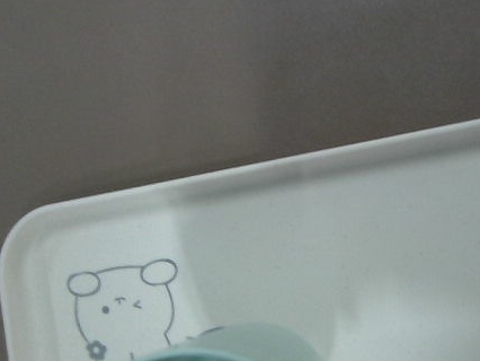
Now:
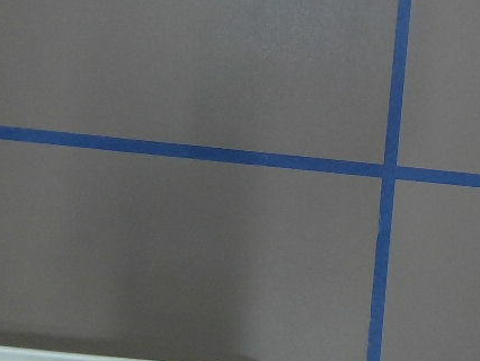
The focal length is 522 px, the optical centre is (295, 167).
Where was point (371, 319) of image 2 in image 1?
out of view
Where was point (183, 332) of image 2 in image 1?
[457, 85]
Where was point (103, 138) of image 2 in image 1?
out of view
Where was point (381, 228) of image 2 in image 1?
out of view
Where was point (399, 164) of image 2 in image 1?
out of view
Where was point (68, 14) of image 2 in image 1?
out of view
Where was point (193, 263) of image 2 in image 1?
out of view
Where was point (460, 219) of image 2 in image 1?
out of view
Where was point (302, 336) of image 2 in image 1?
out of view
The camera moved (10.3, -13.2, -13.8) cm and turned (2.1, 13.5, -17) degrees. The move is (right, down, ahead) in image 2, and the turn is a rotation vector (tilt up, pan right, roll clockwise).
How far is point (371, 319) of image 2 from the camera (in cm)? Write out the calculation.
Same point in image 1: out of view, so can't triangulate
Depth by eye ≈ 38.0 cm
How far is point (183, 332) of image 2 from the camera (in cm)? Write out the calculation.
Same point in image 1: (457, 85)
Lens distortion: small
With the camera's turn undone = (457, 85) rotated by (-2.1, -13.5, 17) degrees = (344, 138)
Disparity in y = 138 - 332 = -194 px
Pixels from centre = 138 - 167 = -29 px
Depth = (focal length · move down - pixels from centre · move ahead) / disparity = (522 · (-13.2) - (-29) · (-13.8)) / (-194) = (-6890.4 - 400.2) / (-194) = -7290.6 / (-194) = 37.6 cm
